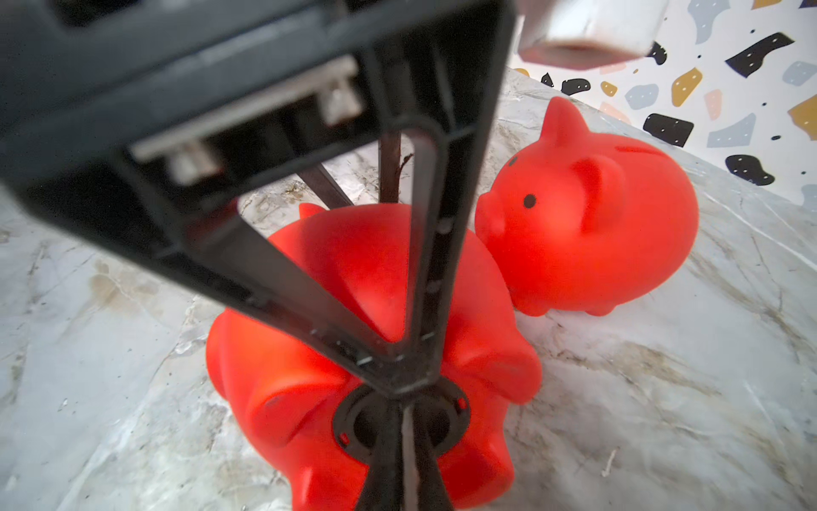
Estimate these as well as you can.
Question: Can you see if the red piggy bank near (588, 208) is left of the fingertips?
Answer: No.

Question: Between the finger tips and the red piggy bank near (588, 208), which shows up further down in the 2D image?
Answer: The finger tips.

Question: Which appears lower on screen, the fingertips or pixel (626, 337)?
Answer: The fingertips.

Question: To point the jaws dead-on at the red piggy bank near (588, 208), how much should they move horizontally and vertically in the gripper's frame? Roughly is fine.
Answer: 0.09m to the right; 0.05m up.

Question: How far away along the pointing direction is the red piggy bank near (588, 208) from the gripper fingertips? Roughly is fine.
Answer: About 0.07m.

